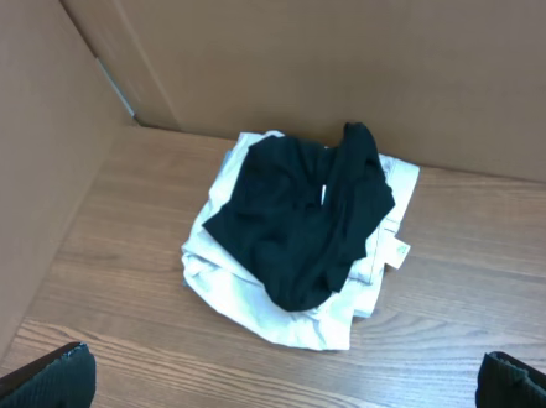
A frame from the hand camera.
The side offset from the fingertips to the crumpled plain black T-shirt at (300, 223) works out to 1.4 centimetres to the right.
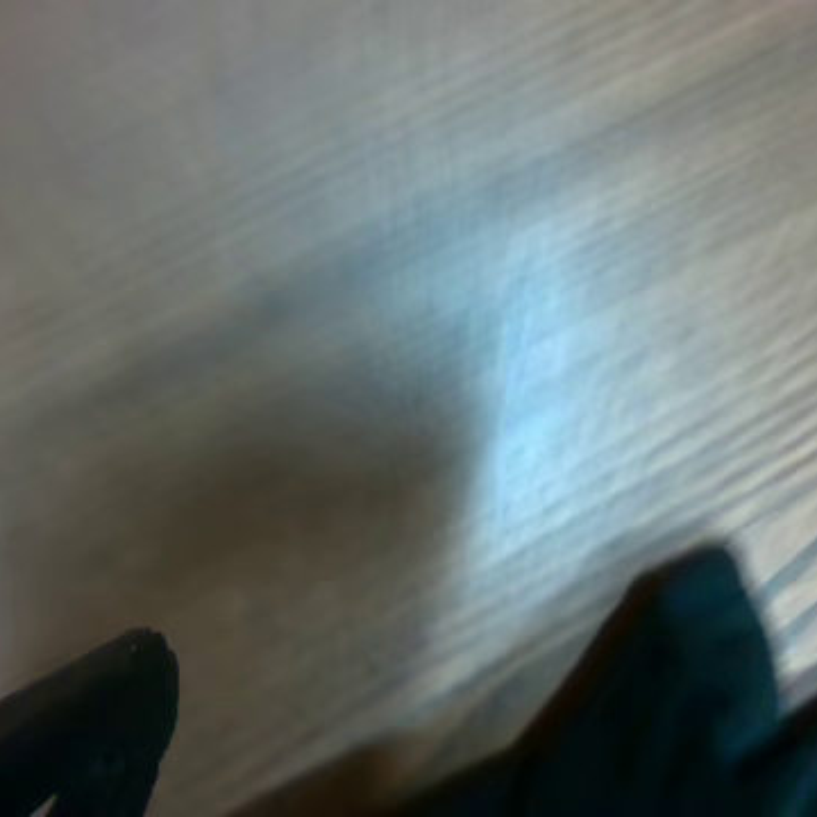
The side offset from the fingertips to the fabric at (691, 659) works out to 3.9 centimetres to the right.
